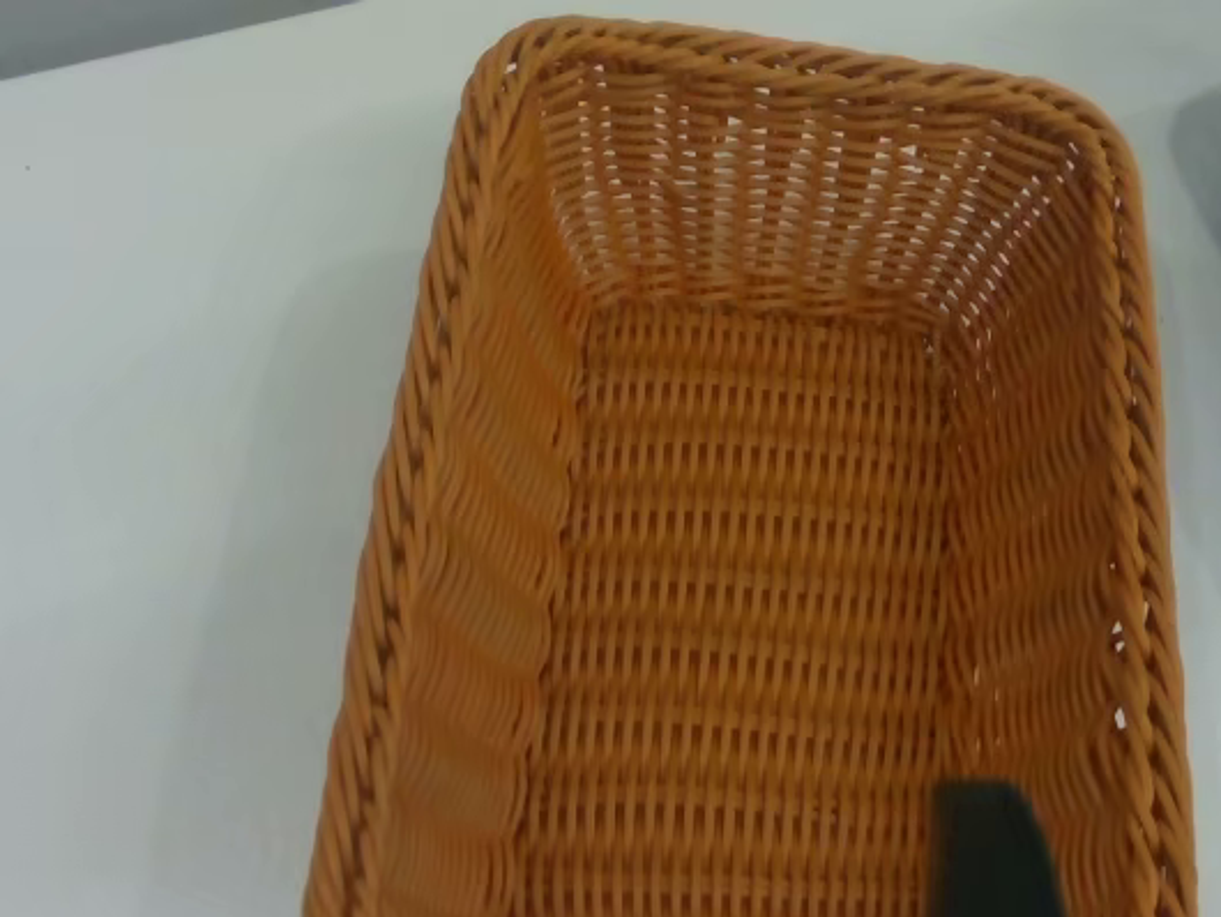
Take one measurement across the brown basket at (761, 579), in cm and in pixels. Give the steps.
Physical span: about 20.4 cm
Edges: (360, 562), (1169, 562)
Apparent span = 1169 - 360 = 809 px
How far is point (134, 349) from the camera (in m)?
0.452
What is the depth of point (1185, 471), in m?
0.487
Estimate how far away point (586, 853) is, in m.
0.392
